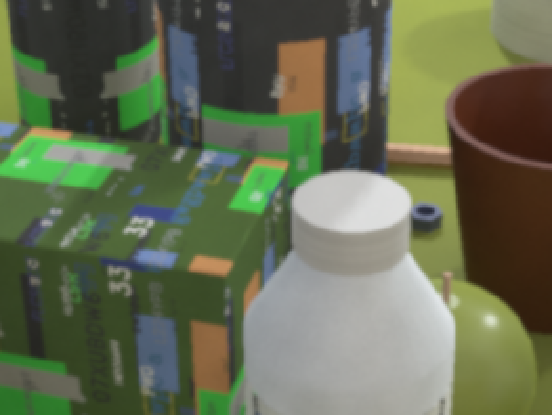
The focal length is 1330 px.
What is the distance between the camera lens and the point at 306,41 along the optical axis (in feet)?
1.50

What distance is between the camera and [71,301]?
427 millimetres

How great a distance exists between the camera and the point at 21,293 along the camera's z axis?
431 mm

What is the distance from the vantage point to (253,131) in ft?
1.56

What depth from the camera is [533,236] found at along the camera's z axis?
1.556 ft

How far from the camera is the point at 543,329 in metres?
0.50
